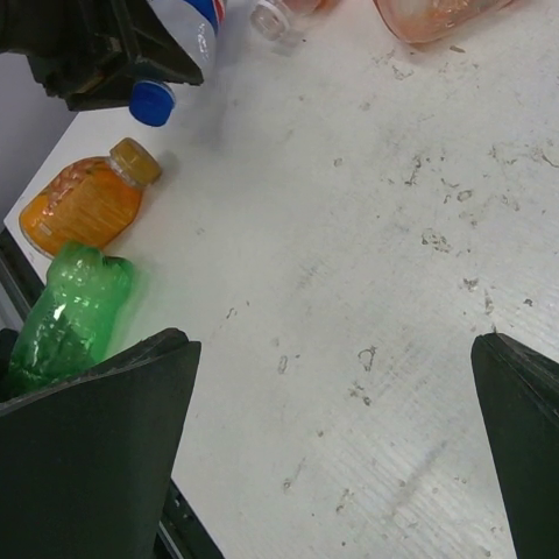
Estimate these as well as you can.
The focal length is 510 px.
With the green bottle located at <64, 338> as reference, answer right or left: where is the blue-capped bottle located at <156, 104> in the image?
right
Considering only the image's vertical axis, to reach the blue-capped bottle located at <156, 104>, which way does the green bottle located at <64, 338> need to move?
up
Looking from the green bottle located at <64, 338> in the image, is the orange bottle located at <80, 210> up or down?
up
